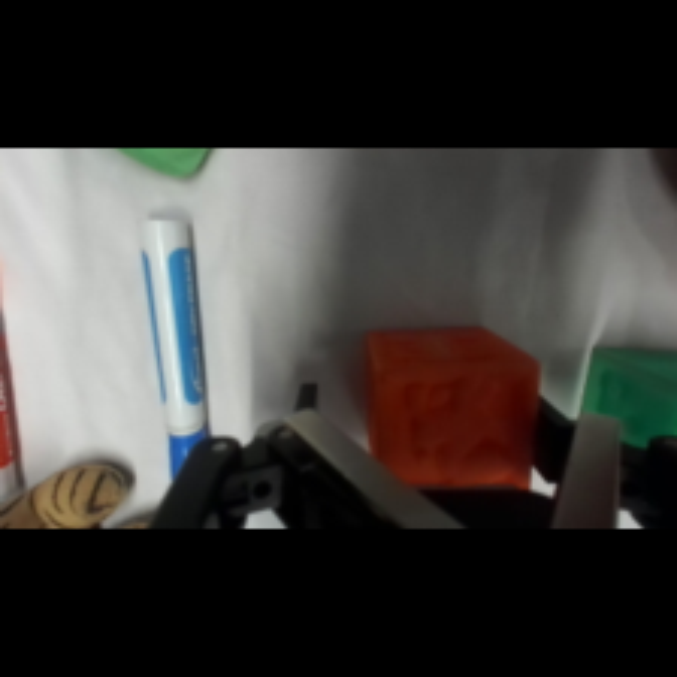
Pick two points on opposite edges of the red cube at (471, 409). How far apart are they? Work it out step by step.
Real span ≈ 5.5 cm
Edge pixels: (370, 409), (536, 409)
Span in pixels = 536 − 370 = 166 px
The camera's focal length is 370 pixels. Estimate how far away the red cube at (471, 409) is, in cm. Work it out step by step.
Distance = focal length × real span / span in pixels = 370 × 5.5 / 166 = 12.3 cm
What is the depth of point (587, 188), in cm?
15.4
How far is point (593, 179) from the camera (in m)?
0.153
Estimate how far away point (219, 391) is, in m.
0.177
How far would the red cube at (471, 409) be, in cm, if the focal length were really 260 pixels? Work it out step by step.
Distance = focal length × real span / span in pixels = 260 × 5.5 / 166 = 8.6 cm
